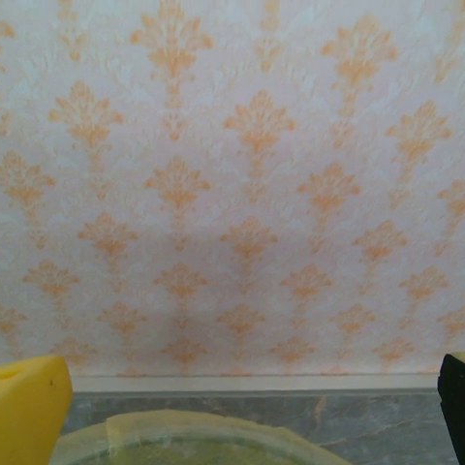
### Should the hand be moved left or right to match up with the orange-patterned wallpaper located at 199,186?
left

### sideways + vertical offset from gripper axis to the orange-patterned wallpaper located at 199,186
4.8 cm left; 4.4 cm down

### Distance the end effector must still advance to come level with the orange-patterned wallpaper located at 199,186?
26.9 cm

